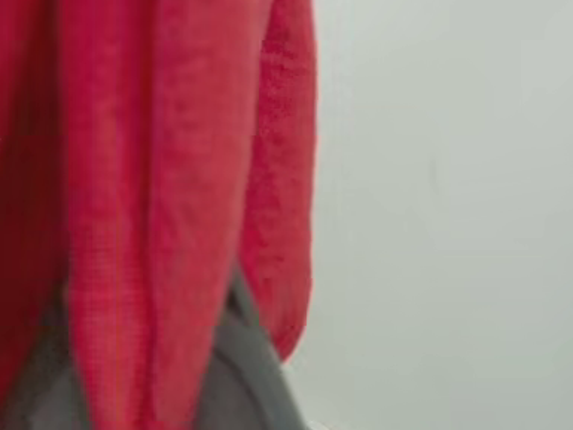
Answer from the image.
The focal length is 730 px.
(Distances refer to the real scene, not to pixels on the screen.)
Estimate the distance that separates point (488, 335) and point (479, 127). 5.7in
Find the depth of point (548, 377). 20.6in
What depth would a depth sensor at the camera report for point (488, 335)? 20.9in
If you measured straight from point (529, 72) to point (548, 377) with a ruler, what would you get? 8.0in
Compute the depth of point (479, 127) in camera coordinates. 19.3in
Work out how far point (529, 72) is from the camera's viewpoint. 18.6in
